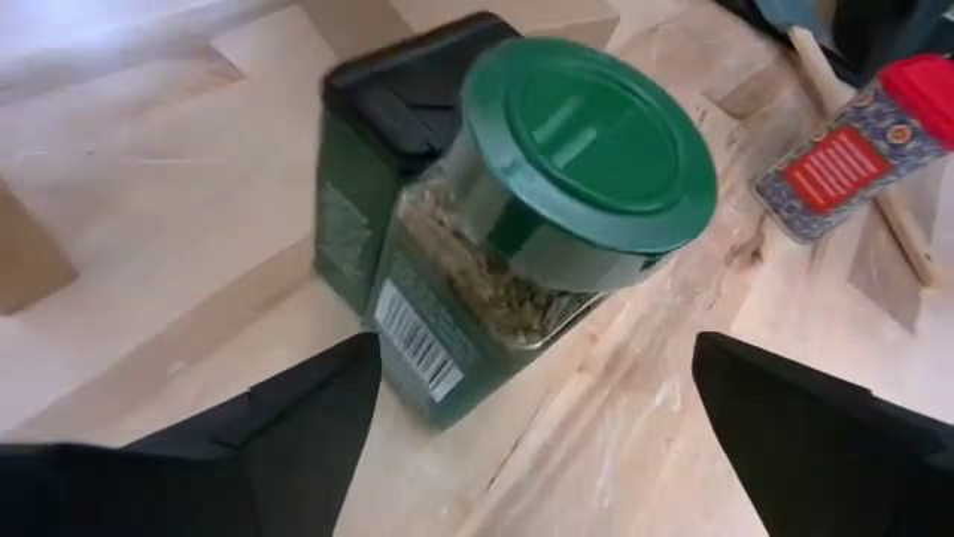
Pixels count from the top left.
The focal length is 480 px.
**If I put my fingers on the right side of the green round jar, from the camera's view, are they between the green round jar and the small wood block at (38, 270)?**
no

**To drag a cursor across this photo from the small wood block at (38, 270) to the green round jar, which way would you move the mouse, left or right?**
right

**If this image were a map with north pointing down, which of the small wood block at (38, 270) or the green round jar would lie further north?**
the small wood block

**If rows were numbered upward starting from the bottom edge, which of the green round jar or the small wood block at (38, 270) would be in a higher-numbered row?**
the green round jar

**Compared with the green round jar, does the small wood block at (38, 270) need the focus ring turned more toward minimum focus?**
no

